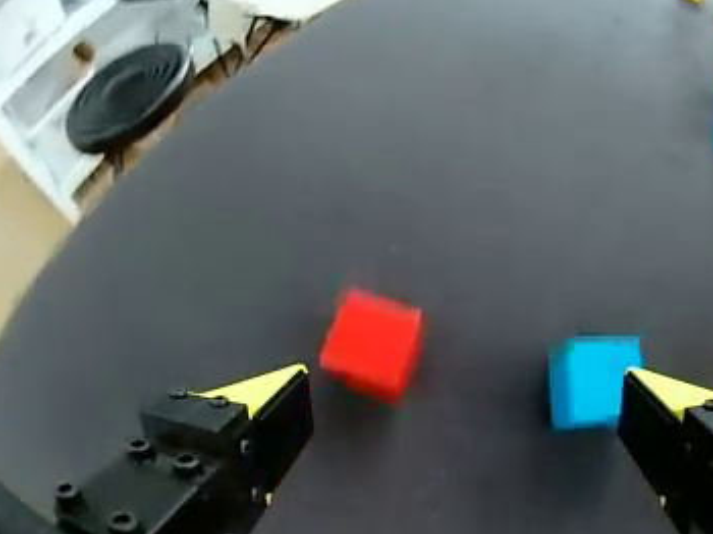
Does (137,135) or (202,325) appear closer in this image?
(202,325)

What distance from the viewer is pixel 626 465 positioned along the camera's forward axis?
0.461 ft

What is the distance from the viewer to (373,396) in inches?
6.88

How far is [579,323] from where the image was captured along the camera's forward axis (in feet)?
0.569

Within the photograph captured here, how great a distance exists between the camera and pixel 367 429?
169mm

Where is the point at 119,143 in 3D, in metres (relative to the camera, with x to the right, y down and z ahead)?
(-0.460, -0.207, 0.697)

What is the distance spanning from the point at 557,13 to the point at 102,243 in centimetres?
38.6

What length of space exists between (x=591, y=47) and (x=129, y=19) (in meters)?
1.760

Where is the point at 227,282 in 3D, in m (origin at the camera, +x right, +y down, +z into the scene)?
(-0.066, 0.009, 0.210)

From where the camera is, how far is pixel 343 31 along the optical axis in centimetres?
30.0

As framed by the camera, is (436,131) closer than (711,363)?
No

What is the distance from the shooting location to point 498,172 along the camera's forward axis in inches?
8.57

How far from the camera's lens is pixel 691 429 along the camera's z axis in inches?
2.28

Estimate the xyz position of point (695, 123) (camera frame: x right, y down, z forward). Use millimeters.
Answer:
(230, -97, 215)

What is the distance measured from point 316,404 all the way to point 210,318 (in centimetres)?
6.7

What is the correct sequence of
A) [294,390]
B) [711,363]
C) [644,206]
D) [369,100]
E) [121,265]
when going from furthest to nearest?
[369,100]
[121,265]
[644,206]
[711,363]
[294,390]

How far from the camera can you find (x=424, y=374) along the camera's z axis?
176mm

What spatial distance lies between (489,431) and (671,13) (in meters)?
0.419

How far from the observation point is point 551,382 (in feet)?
0.523

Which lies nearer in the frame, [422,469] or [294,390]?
[294,390]

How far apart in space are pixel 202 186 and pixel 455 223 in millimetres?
148

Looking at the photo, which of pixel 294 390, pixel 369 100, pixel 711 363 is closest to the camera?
pixel 294 390
